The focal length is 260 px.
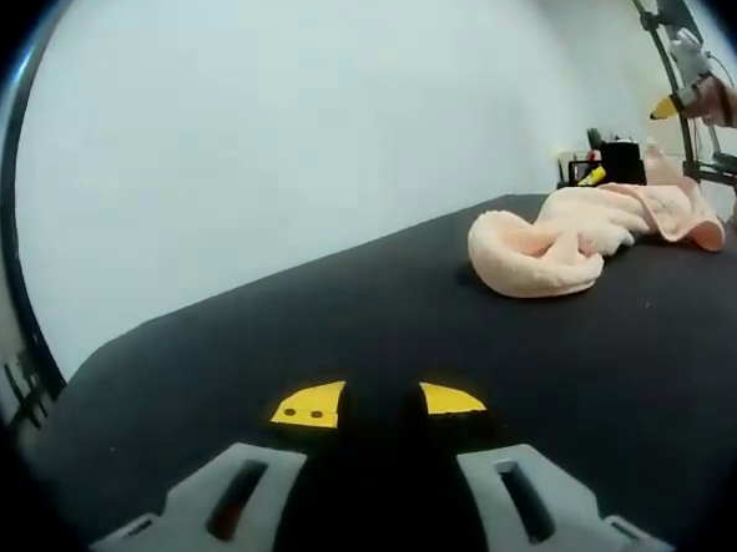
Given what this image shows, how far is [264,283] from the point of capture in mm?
409

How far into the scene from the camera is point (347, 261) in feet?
1.367

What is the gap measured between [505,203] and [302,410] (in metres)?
0.683

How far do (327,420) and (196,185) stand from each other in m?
0.458

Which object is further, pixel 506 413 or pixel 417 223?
pixel 417 223

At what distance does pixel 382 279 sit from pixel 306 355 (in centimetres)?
14.7

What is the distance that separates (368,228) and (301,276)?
0.204 metres

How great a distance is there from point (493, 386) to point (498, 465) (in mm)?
67

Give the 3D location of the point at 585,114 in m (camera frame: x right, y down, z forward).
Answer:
(1.388, -1.052, 1.012)

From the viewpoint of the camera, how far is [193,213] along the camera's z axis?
1.247 feet

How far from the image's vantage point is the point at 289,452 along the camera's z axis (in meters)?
0.064

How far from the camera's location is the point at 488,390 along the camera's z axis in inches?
4.47

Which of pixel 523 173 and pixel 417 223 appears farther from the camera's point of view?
pixel 523 173

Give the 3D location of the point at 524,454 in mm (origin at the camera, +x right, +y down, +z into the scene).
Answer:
(45, 53, 54)

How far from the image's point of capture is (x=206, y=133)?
1.168 ft

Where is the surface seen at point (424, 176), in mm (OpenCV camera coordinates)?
(131, -236, 584)

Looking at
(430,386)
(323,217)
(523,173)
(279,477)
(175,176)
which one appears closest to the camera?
(279,477)

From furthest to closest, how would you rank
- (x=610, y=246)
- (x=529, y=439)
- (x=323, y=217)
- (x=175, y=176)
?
(x=323, y=217) > (x=175, y=176) > (x=610, y=246) > (x=529, y=439)

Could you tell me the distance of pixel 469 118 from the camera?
0.611 metres

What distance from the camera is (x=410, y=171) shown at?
56.5 centimetres

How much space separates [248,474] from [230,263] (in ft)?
1.450

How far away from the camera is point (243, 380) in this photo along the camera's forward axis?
159 millimetres
